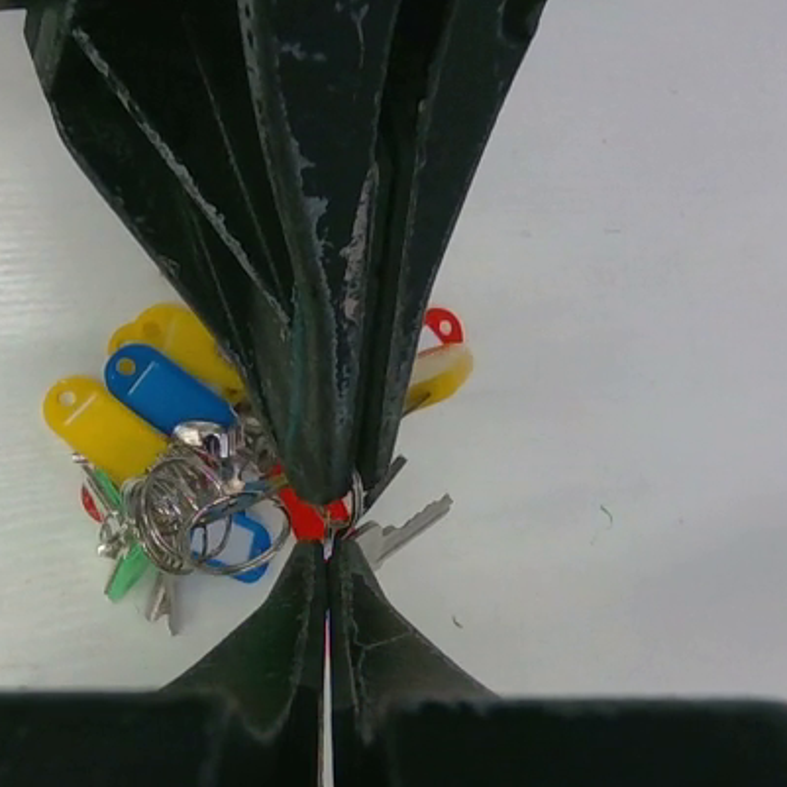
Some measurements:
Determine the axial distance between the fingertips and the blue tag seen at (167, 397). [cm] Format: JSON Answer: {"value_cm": 9.6}
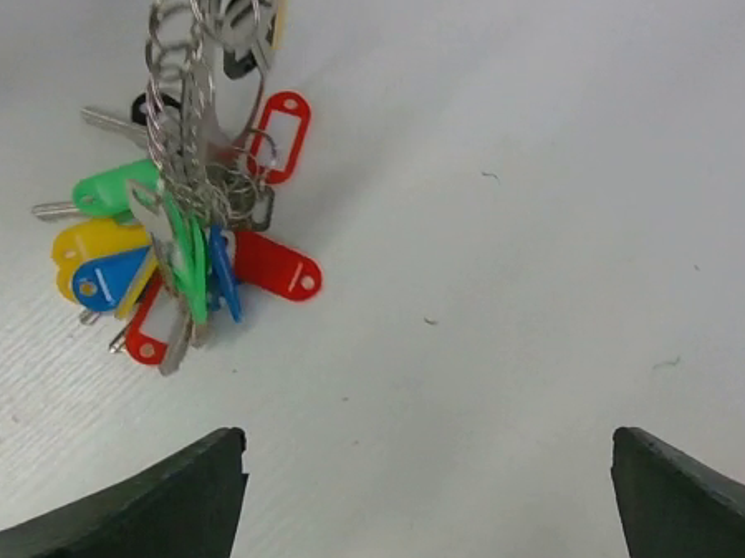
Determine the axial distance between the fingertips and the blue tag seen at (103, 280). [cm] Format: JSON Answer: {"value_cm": 11.8}
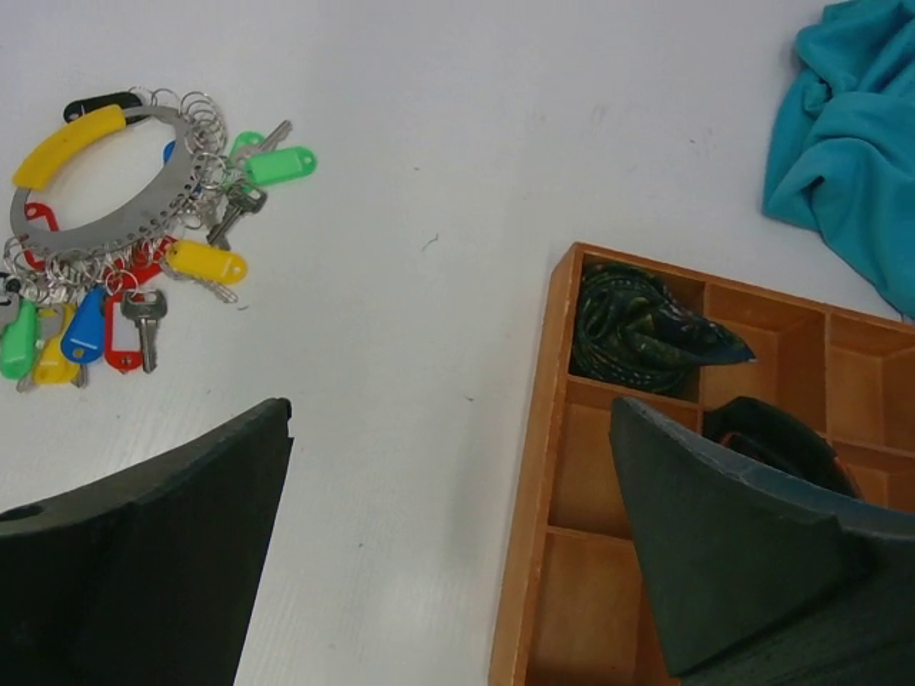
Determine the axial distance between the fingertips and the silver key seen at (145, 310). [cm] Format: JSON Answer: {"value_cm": 14.7}
